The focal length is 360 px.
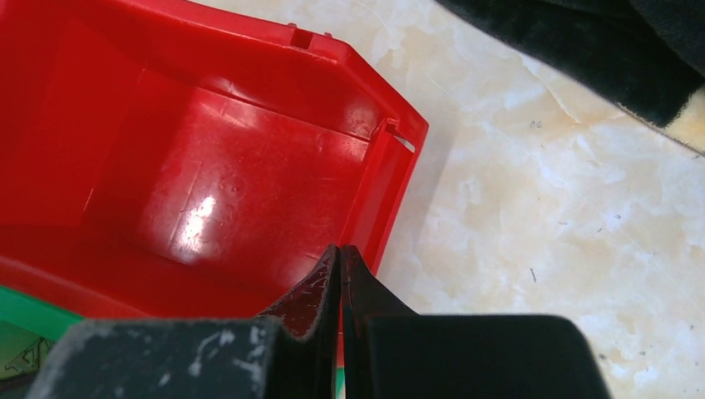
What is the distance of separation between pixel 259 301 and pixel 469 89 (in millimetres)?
162

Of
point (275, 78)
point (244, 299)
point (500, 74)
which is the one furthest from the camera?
point (500, 74)

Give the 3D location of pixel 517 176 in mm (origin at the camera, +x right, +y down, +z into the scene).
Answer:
(90, -14, 196)

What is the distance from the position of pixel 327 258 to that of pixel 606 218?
0.527ft

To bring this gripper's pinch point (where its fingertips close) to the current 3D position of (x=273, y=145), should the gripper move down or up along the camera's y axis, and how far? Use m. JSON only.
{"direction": "up", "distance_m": 0.052}

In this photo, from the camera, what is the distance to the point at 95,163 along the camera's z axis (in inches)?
7.81

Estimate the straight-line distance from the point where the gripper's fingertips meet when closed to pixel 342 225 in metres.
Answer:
0.043

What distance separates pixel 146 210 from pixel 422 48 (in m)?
0.183

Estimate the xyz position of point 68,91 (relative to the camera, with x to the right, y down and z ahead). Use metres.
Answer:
(-0.138, -0.053, 0.173)

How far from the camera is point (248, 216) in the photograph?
0.646 ft

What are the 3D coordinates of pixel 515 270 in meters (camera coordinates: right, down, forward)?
(0.087, 0.037, 0.191)

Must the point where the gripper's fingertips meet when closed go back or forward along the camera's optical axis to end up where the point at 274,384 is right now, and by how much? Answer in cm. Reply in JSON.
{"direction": "back", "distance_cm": 11.3}

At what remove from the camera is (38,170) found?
0.565 ft

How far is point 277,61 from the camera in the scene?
5.52 inches

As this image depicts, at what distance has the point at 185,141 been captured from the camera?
20.4 centimetres

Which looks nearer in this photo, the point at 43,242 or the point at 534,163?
the point at 43,242

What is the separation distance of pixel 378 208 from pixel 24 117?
164 millimetres

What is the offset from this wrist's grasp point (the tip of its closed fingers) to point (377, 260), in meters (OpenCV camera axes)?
(0.016, 0.008, 0.026)

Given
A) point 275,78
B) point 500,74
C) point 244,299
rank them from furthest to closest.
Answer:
point 500,74
point 244,299
point 275,78

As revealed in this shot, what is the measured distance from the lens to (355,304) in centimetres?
8.5

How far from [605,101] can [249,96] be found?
0.197 meters

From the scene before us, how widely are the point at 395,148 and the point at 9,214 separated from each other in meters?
0.182

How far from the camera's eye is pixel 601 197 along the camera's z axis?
19.3 centimetres

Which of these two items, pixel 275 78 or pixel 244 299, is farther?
pixel 244 299

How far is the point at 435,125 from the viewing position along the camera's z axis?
20.2cm

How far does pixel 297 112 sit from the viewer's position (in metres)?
0.188

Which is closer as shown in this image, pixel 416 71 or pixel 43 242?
pixel 43 242
